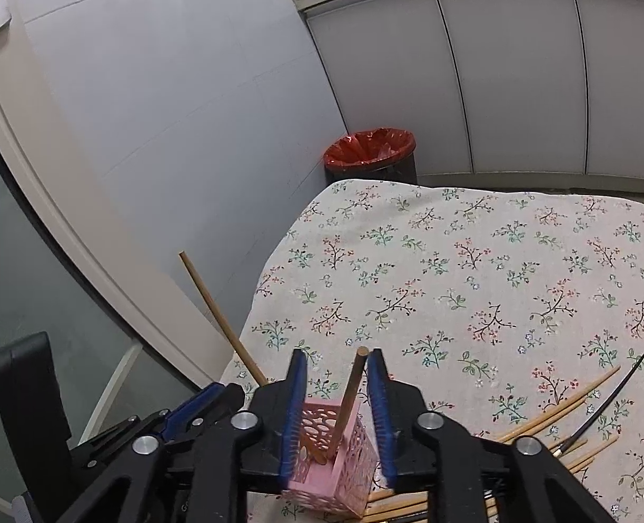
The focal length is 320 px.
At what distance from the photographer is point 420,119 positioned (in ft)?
2.984

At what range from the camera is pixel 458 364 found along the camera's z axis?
306 millimetres

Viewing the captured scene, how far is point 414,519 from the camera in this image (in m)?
0.206

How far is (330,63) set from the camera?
88.2cm

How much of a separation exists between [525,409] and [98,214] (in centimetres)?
45.9

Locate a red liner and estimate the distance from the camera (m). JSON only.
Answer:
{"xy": [369, 147], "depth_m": 0.928}

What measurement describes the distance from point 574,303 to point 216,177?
1.974 ft

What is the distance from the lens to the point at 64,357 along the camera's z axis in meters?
0.239

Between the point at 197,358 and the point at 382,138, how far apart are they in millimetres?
796

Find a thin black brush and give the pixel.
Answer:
(604,405)

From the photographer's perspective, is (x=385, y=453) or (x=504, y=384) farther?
(x=504, y=384)

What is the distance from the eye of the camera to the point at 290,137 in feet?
2.539

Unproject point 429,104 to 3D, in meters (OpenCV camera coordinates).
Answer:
(0.318, -0.477, 0.862)

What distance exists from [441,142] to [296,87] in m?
0.477

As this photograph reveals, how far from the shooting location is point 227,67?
0.571m

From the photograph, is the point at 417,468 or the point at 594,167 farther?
the point at 594,167

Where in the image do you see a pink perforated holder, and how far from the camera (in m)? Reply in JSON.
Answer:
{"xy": [337, 484], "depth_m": 0.177}

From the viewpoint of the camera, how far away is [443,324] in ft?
1.141

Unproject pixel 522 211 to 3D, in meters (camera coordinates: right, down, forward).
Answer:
(0.302, -0.080, 0.422)
